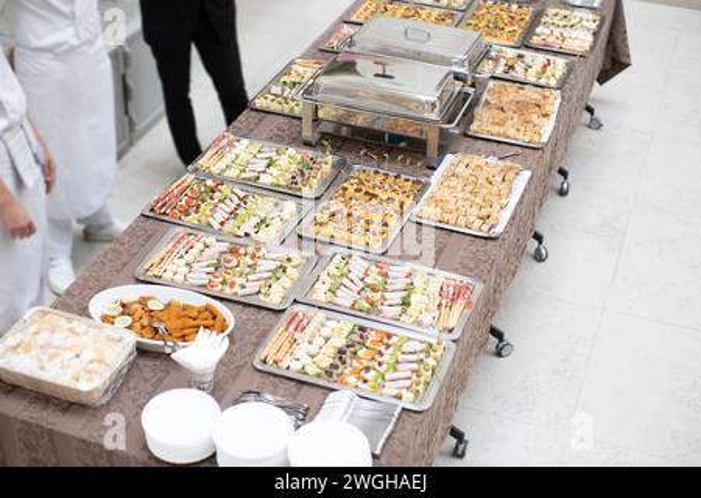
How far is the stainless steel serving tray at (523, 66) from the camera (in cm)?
352.9
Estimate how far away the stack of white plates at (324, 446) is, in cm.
194.8
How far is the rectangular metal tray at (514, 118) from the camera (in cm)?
317.2
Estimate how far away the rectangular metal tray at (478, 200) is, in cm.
284.6
